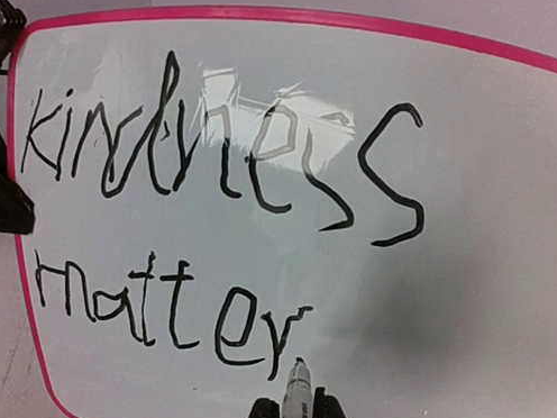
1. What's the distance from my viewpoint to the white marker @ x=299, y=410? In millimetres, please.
around 82 mm
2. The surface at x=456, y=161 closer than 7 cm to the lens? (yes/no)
no
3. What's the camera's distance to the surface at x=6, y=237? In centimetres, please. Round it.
around 40 cm
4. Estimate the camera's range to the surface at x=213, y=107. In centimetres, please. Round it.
around 16 cm
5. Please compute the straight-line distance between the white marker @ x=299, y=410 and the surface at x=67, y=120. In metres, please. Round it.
around 0.17 m
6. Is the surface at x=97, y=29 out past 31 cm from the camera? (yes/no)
no
